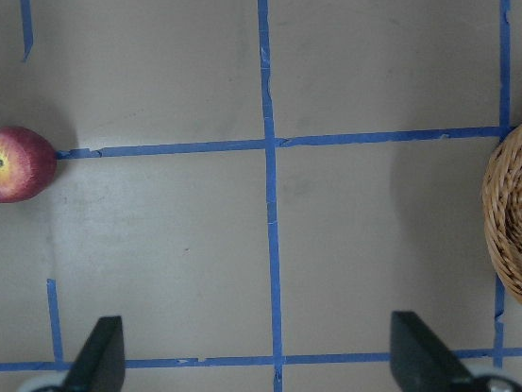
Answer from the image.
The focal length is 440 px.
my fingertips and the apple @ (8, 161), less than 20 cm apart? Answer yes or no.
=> No
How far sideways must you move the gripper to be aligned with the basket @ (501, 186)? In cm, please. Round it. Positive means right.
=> 23
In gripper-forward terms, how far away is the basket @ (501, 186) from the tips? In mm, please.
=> 218
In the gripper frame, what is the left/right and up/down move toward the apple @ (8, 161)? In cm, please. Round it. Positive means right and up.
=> -21, 3
